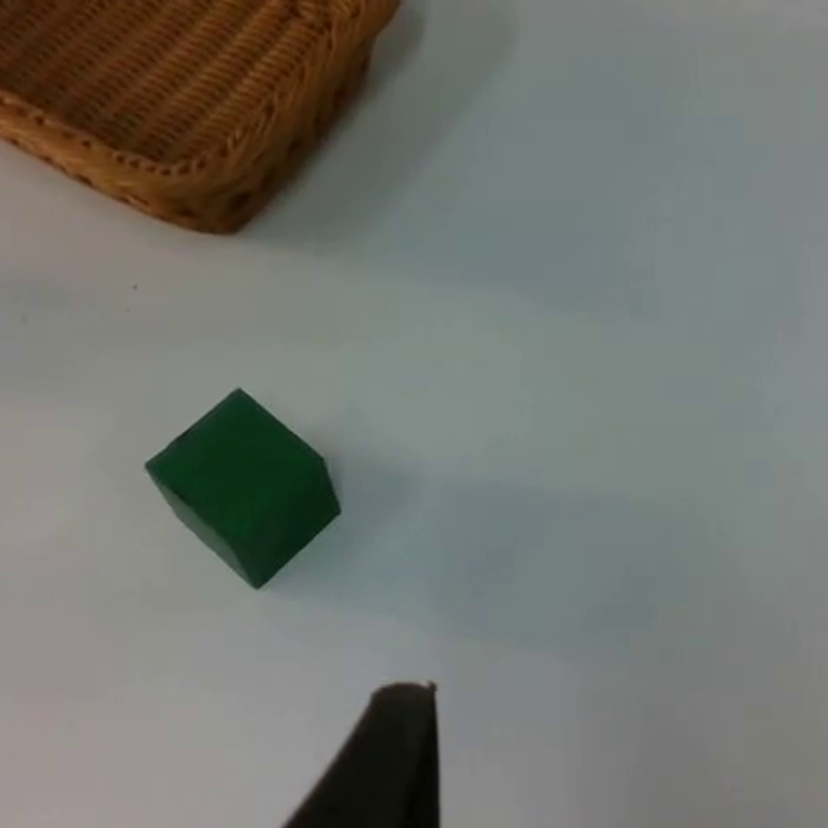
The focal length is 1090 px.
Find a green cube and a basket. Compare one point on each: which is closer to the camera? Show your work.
Green cube: pixel (243, 486), depth ≈ 42.0 cm
Basket: pixel (128, 171), depth ≈ 47.6 cm
Compare the depths: 42.0 < 47.6
Answer: green cube
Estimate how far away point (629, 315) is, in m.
0.51
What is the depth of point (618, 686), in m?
0.43
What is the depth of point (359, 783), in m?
0.09
